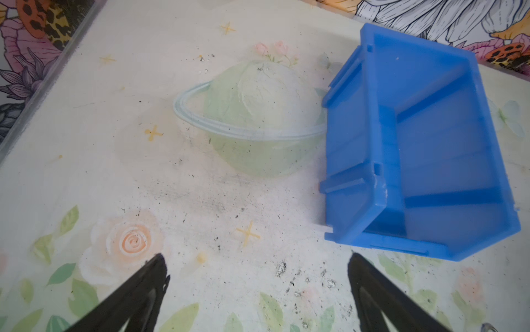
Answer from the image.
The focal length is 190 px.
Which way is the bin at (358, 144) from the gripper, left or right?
right
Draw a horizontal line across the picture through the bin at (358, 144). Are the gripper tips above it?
no
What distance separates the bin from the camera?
about 20.7 cm
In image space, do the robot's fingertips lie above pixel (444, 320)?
yes
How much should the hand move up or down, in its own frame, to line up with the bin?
up 1.0 cm
